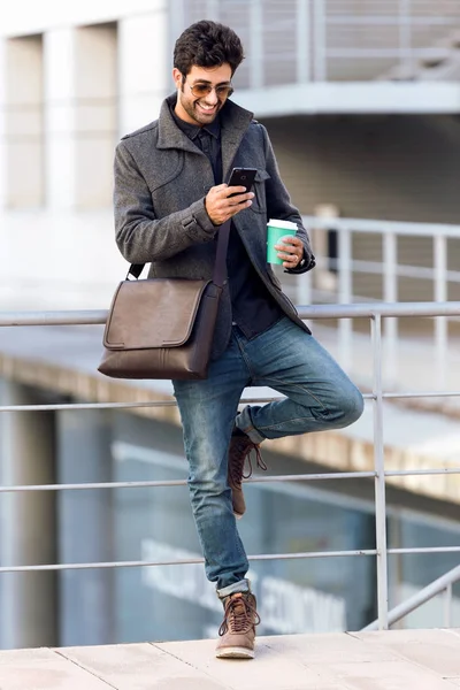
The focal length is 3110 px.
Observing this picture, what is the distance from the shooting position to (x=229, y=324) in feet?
26.6

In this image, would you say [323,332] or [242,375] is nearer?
[242,375]

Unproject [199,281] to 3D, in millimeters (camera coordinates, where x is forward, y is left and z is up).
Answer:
(7969, 78, 163)

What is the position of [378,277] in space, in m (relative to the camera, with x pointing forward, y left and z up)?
(29.80, -1.43, 0.64)

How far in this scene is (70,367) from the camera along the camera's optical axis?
81.9 ft

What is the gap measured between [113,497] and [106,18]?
16.4ft

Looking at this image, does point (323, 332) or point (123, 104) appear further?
point (123, 104)

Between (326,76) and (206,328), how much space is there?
20.2 metres

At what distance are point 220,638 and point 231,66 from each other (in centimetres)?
155

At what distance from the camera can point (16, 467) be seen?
29.8 meters

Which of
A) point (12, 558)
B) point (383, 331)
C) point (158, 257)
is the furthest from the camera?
point (12, 558)

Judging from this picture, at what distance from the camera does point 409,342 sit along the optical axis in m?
25.2

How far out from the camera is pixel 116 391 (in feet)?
74.3

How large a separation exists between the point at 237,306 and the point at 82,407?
0.70 metres

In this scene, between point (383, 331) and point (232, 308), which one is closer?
point (232, 308)

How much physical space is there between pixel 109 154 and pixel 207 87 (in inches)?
934

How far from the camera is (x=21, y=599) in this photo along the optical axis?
96.0 feet

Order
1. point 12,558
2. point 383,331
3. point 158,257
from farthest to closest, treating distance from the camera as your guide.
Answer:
point 12,558 → point 383,331 → point 158,257

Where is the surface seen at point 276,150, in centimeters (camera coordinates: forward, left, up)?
(2886, -43, 181)

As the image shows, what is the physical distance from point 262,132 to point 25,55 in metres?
24.9

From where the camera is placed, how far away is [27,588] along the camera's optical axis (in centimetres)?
2911

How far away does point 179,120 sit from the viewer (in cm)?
812

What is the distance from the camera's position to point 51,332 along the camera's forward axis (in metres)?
29.7
